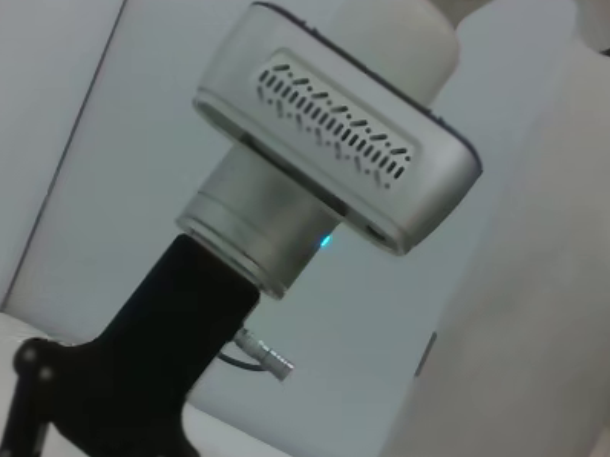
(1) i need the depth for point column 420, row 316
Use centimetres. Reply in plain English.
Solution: Roughly 83.2 cm from the viewpoint.
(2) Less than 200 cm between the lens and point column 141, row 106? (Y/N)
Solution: Y
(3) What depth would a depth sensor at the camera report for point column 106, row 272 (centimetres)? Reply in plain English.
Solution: I'd say 87.0 cm.
